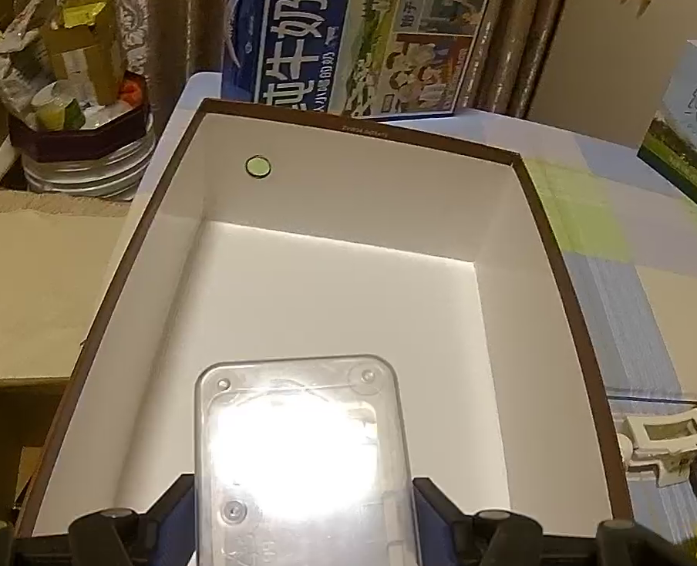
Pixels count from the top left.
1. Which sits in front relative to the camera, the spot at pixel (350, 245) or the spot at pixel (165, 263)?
spot at pixel (165, 263)
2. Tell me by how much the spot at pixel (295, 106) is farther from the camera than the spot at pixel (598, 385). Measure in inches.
12.6
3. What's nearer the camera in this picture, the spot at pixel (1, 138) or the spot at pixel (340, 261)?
spot at pixel (340, 261)
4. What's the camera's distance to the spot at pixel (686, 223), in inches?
25.6
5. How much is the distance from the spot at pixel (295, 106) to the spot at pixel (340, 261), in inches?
8.5
